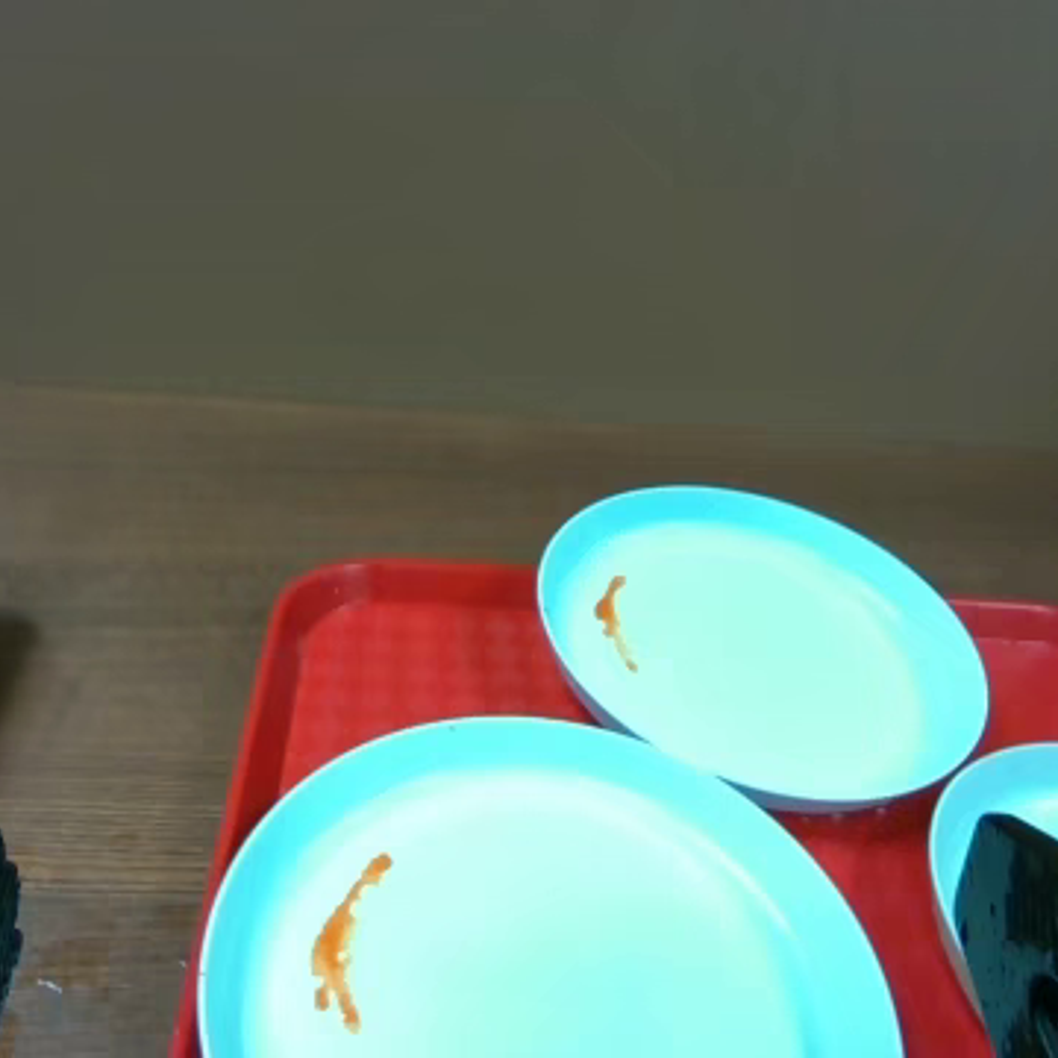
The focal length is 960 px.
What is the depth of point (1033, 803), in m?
0.346
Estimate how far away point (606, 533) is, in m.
0.443
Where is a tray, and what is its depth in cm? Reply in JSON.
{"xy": [404, 648], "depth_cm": 40.0}
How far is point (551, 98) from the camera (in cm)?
54.0
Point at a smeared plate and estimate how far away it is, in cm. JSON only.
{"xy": [598, 915], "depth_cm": 29.1}
